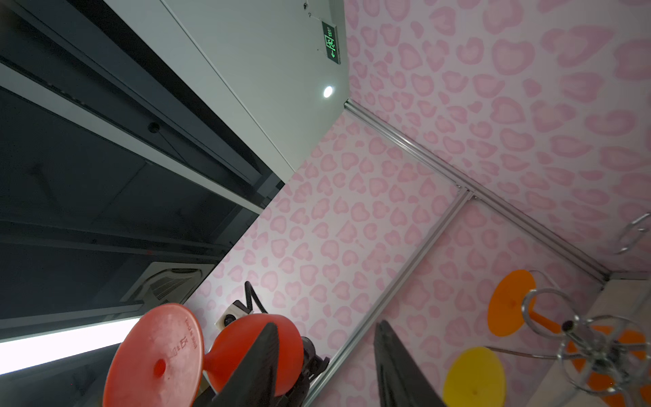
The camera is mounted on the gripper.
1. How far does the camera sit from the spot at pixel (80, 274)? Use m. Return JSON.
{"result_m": 2.179}
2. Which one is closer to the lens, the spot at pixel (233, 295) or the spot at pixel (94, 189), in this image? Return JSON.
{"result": "spot at pixel (233, 295)"}
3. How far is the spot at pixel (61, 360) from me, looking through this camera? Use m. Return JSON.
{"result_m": 0.503}
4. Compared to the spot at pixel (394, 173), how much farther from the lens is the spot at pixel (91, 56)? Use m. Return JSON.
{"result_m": 0.582}
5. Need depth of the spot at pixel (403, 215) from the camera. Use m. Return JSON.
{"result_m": 0.814}
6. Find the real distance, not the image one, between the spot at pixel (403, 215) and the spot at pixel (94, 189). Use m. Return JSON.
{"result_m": 2.789}
